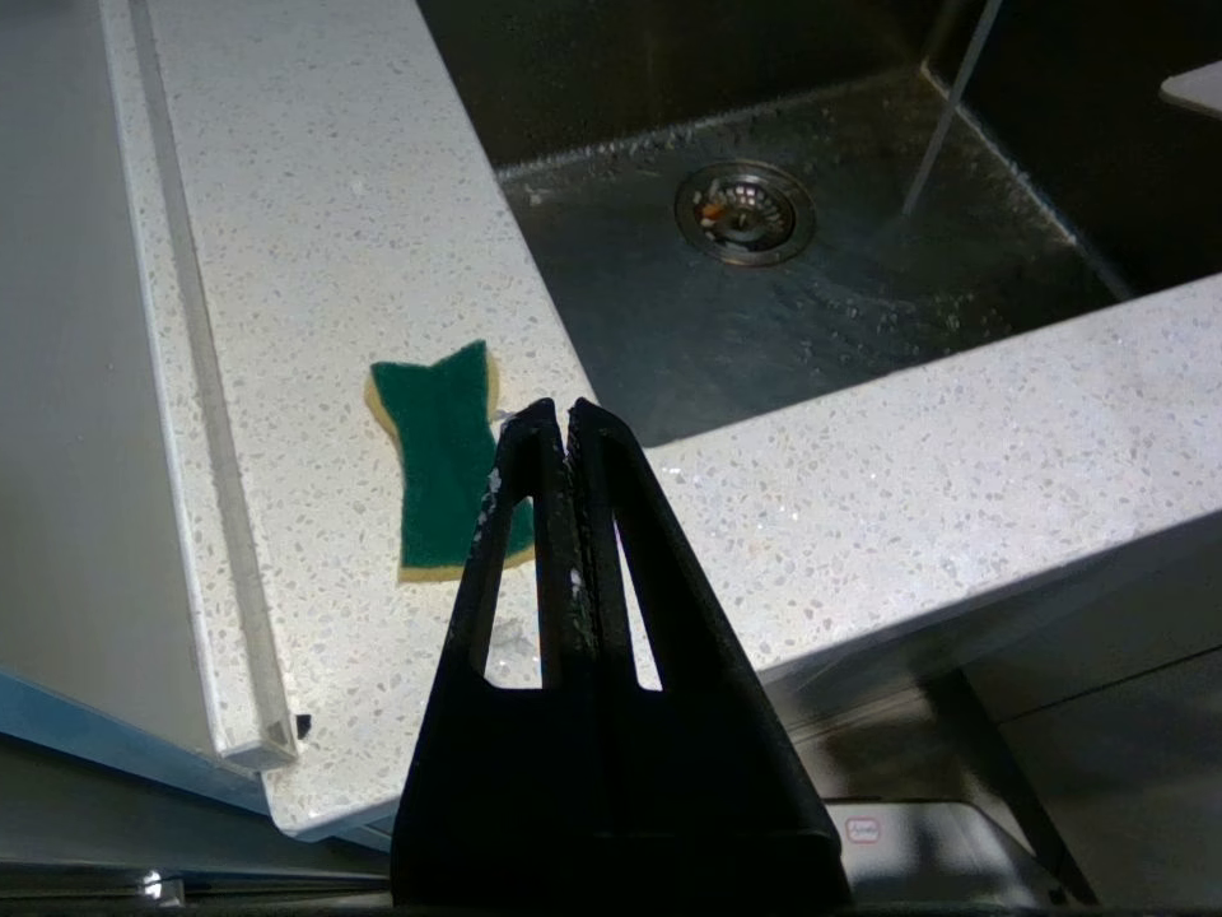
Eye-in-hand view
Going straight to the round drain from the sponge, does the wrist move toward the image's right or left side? right
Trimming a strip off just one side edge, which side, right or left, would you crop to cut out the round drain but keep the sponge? right
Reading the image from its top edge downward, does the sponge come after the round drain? yes
